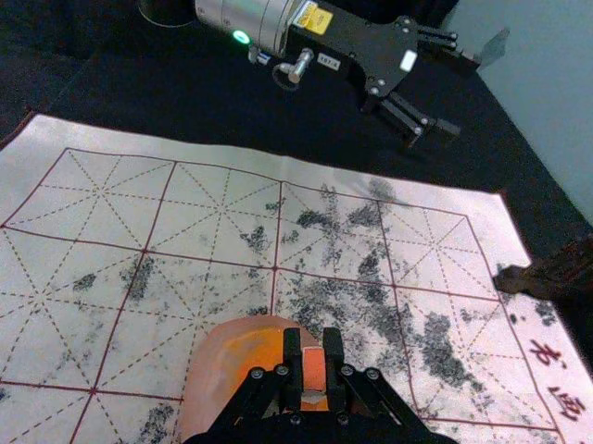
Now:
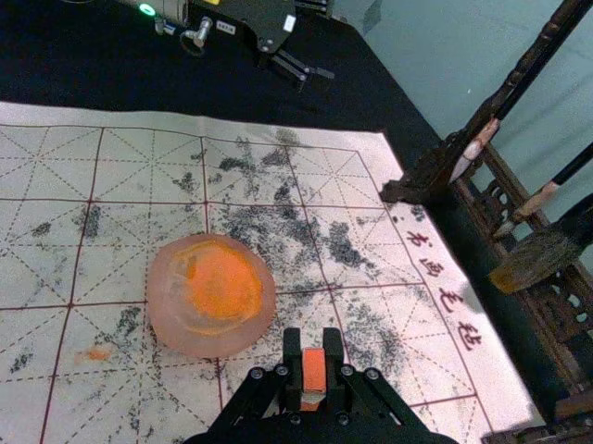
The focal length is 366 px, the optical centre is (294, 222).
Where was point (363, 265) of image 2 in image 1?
[467, 385]
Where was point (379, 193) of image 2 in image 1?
[492, 278]
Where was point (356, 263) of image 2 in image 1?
[457, 379]
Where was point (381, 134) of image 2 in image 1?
[498, 196]
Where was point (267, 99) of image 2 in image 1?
[362, 140]
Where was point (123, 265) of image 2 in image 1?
[165, 342]
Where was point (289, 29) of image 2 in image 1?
[407, 67]
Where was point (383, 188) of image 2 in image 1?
[499, 271]
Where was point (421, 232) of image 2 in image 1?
[550, 344]
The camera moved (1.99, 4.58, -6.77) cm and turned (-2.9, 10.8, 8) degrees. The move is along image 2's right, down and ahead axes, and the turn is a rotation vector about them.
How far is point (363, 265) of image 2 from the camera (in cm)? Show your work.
In image 1: (467, 385)
Lens distortion: small
Without the rotation = (467, 385) rotated by (2.9, -10.8, -8) degrees = (404, 334)
Parallax in y = 334 - 265 = 69 px
Pixels from centre = 334 - 222 = 112 px
Depth = (focal length × move down - pixels from centre × move ahead) / parallax = (366 × 4.58 - 112 × (-6.77)) / 69 = (1676.28 - (-758.24)) / 69 = 2434.52 / 69 = 35.3 cm
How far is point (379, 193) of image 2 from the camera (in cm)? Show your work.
In image 1: (492, 278)
Lens distortion: small
Without the rotation = (492, 278) rotated by (2.9, -10.8, -8) degrees = (414, 234)
Parallax in y = 234 - 193 = 41 px
Pixels from centre = 234 - 222 = 12 px
Depth = (focal length × move down - pixels from centre × move ahead) / parallax = (366 × 4.58 - 12 × (-6.77)) / 41 = (1676.28 - (-81.24)) / 41 = 1757.52 / 41 = 42.9 cm
